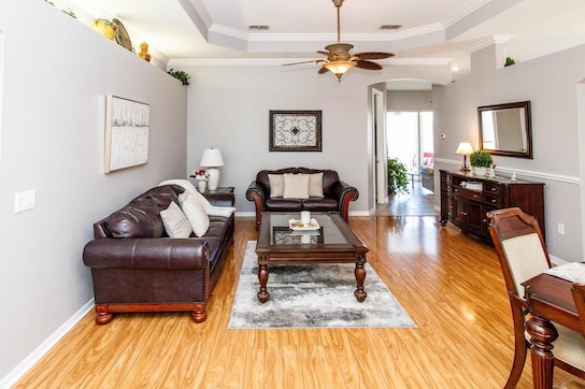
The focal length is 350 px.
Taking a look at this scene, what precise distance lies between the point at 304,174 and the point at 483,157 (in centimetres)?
282

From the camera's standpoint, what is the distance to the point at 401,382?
210 centimetres

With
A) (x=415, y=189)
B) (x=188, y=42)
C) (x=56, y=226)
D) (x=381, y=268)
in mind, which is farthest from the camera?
(x=415, y=189)

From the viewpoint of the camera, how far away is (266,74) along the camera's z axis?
6.60 meters

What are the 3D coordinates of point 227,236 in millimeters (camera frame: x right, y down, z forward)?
(-782, 505, 4175)

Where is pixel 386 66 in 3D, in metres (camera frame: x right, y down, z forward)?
(1.80, -2.47, 6.59)

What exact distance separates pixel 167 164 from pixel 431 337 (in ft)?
14.2

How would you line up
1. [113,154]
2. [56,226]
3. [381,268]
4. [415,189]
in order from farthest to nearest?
[415,189] → [381,268] → [113,154] → [56,226]

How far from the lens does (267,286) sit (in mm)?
3456

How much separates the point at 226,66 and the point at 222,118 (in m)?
0.99

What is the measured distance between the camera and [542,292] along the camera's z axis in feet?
5.07

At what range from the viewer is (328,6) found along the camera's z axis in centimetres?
444

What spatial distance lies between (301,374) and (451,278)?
89.2 inches

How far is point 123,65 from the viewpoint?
3594 mm

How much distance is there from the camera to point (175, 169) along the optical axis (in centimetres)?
585

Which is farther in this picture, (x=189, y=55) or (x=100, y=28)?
(x=189, y=55)

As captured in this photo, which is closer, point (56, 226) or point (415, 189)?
point (56, 226)

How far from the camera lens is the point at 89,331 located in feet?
8.74

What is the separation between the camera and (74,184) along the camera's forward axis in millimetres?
2783

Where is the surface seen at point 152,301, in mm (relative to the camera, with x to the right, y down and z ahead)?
(-1106, 840, 2752)

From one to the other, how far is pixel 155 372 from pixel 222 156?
15.8ft

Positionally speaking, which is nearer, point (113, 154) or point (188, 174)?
point (113, 154)

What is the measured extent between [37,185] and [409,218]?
6.03 meters
